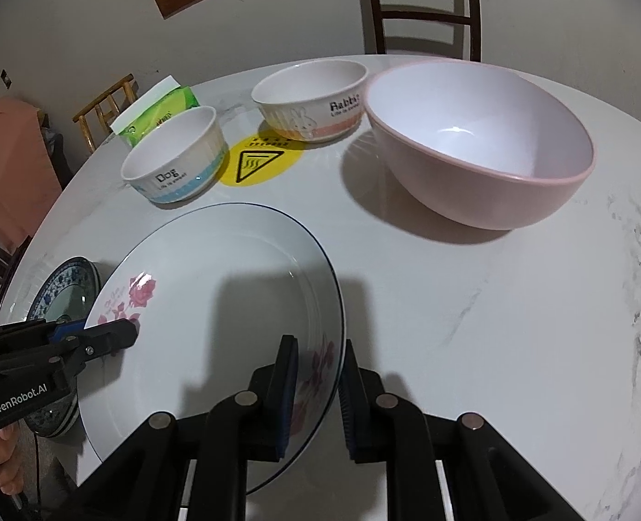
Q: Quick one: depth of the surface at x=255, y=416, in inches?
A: Approx. 3in
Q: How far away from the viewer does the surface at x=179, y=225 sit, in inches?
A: Approx. 7in
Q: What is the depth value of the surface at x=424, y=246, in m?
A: Approx. 0.18m
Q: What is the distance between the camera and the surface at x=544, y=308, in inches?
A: Approx. 5in
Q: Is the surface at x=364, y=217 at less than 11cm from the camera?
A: No
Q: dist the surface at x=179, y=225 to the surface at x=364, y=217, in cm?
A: Approx. 13cm
